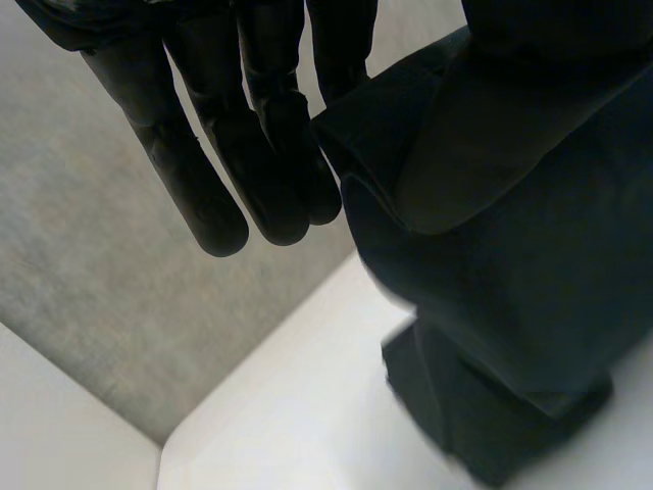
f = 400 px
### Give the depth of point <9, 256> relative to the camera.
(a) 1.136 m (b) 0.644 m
b

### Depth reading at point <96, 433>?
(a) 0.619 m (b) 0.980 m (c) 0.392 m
a

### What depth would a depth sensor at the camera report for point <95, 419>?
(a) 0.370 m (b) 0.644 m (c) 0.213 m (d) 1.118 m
b

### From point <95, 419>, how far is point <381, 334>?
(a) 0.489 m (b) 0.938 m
a

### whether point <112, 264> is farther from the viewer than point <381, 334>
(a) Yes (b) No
a

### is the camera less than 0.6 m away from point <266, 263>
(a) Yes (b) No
b

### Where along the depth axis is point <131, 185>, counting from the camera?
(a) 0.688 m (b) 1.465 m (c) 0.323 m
a

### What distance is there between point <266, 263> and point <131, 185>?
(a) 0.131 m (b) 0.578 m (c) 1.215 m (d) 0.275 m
d

